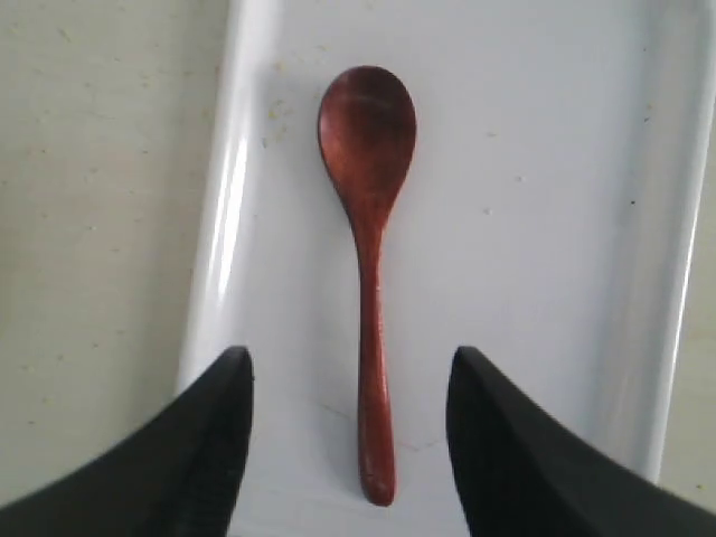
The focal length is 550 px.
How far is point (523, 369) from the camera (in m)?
0.235
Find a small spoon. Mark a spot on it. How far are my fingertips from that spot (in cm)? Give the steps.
Where the fingertips would meet: at (353, 390), depth ≈ 12.0 cm
Small spoon: at (371, 280), depth ≈ 23.8 cm
Forward = object depth − fingertip depth = 23.8 − 12.0 = 11.8 cm
Right of the fingertips ≈ 0.7 cm
Down from the fingertips ≈ -1.6 cm
Total distance = √(forward² + right² + down²) = √(11.8² + 0.7² + (-1.6)²) = 11.9 cm
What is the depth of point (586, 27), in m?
0.237
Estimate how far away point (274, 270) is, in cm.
24.8
